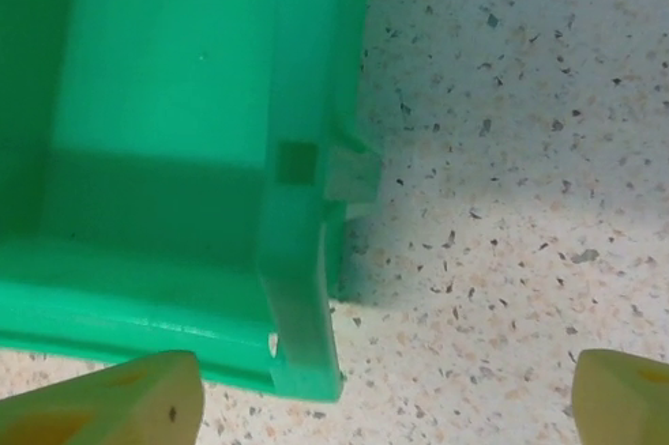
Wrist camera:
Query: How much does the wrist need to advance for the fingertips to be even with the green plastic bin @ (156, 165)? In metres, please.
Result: 0.087 m
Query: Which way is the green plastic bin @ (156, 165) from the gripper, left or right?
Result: Left
